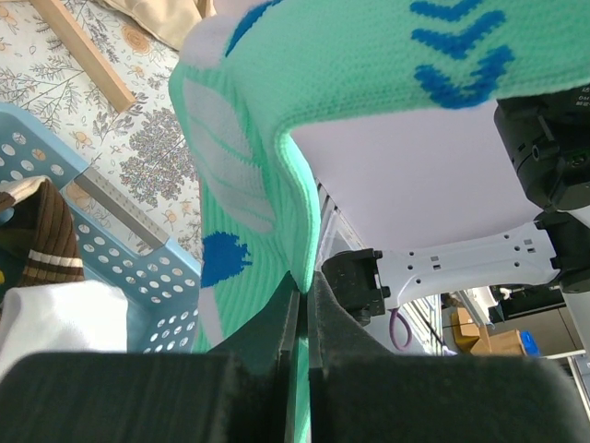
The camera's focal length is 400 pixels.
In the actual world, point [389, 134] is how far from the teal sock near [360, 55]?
25.8 in

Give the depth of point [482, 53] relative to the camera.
2.7 in

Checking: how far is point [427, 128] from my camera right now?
26.8 in

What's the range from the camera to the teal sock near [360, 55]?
3.1 in

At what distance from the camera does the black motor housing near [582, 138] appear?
8.5 in

